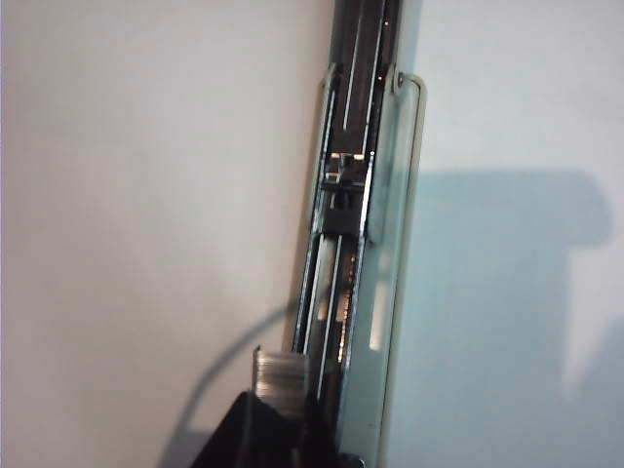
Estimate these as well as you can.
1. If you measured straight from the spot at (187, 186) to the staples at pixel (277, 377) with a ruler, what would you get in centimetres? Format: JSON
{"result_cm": 9.4}
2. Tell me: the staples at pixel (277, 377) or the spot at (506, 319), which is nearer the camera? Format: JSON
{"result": "staples at pixel (277, 377)"}
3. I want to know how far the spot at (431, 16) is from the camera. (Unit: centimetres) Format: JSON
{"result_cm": 15.3}
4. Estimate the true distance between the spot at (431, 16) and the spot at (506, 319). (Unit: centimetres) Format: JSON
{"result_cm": 10.4}
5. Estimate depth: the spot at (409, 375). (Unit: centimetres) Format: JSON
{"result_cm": 14.2}
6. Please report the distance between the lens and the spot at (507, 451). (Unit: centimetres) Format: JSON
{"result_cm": 13.3}
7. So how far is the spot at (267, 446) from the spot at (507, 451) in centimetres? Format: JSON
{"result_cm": 8.1}
